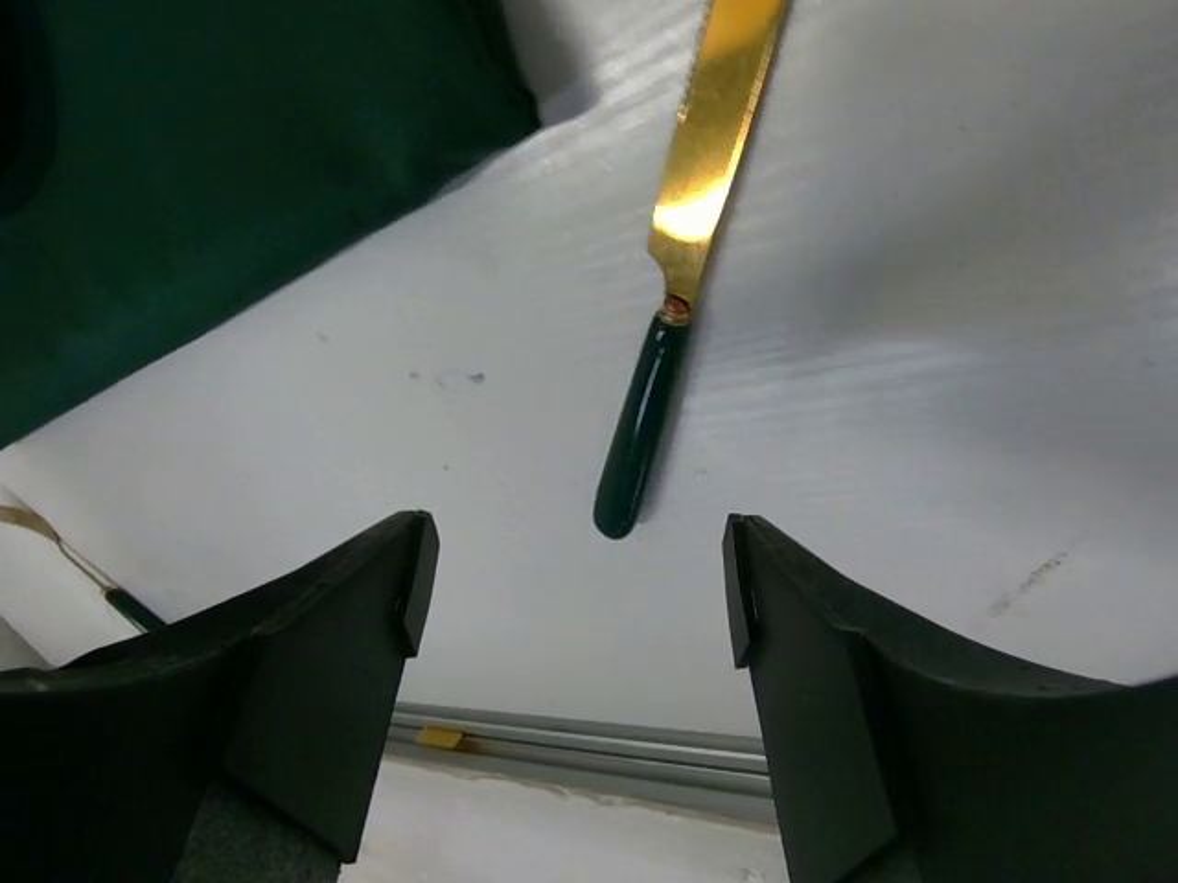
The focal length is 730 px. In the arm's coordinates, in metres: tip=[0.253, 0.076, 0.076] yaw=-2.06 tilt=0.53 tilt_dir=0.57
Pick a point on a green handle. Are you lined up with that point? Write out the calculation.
Green handle: at (656, 372)
Spot straight below the gripper: (691, 387)
Offset right in the image ≈ -0.007 m
Offset up in the image ≈ 0.007 m
Image right, in the arm's axes = (cos(yaw), sin(yaw)) = (cos(-2.06), sin(-2.06)) = (-0.470, -0.883)
Image up, in the arm's axes = (-sin(yaw), cos(yaw)) = (0.883, -0.470)
Move = offset right × image right + offset up × image up = -0.007 × (-0.470, -0.883) + 0.007 × (0.883, -0.470) = (0.009, 0.003) m
Target = tip + move = (0.253, 0.076) + (0.009, 0.003) = (0.262, 0.079) m
Length of the move = √(0.009² + 0.003²) = 0.009 m
Lined up (within 0.02 m)? 0.009 < 0.02, so yes
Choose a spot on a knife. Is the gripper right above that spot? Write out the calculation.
Knife: at (742, 28)
Spot straight below the gripper: (691, 387)
Offset right in the image ≈ 0.006 m
Offset up in the image ≈ 0.086 m
Image right, in the arm's axes = (cos(yaw), sin(yaw)) = (cos(-2.06), sin(-2.06)) = (-0.470, -0.883)
Image up, in the arm's axes = (-sin(yaw), cos(yaw)) = (0.883, -0.470)
Move = offset right × image right + offset up × image up = 0.006 × (-0.470, -0.883) + 0.086 × (0.883, -0.470) = (0.073, -0.046) m
Target = tip + move = (0.253, 0.076) + (0.073, -0.046) = (0.326, 0.030) m
Length of the move = √(0.073² + (-0.046)²) = 0.086 m
Lined up (within 0.02 m)? 0.086 ≥ 0.02, so no
